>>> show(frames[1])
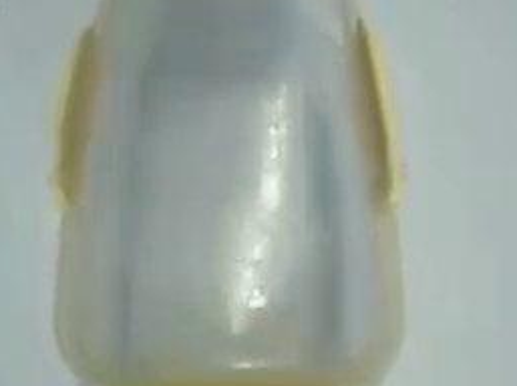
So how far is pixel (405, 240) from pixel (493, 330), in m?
0.073 metres

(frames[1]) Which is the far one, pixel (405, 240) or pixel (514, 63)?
Pixel (514, 63)

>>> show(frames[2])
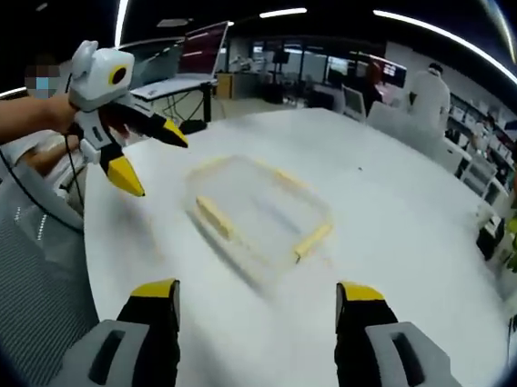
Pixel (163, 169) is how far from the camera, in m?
0.374 metres

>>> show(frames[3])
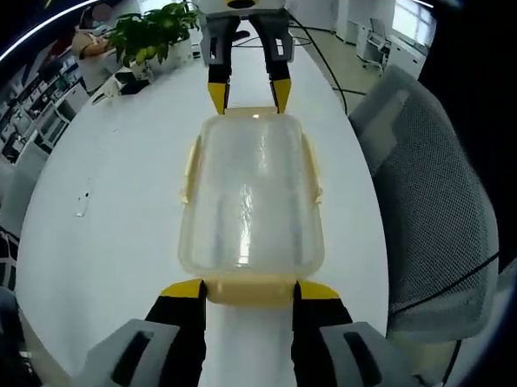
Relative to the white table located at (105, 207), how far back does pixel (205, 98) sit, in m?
0.132 metres

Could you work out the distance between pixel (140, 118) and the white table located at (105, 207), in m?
0.265 metres

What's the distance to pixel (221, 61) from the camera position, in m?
0.156 metres

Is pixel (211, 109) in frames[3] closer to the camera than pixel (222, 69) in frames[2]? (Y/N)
Y

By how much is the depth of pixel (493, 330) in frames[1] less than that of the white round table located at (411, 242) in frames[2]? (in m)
0.055 metres

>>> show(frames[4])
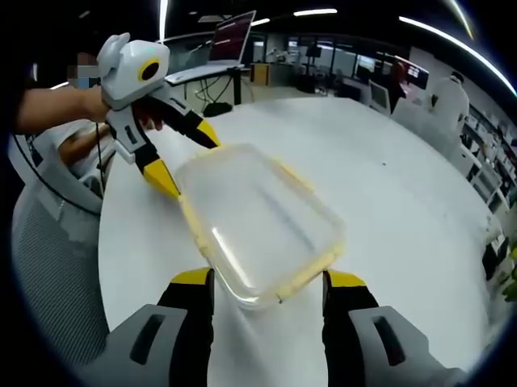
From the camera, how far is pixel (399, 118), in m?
0.656 metres

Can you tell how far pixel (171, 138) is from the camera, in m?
0.378 metres

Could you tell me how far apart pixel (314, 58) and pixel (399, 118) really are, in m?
4.396 metres

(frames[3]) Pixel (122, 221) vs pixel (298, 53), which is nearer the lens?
Pixel (122, 221)

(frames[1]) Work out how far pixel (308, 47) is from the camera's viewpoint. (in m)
0.199 metres

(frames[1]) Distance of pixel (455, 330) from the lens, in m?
0.198 metres

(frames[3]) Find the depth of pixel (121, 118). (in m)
0.411 metres

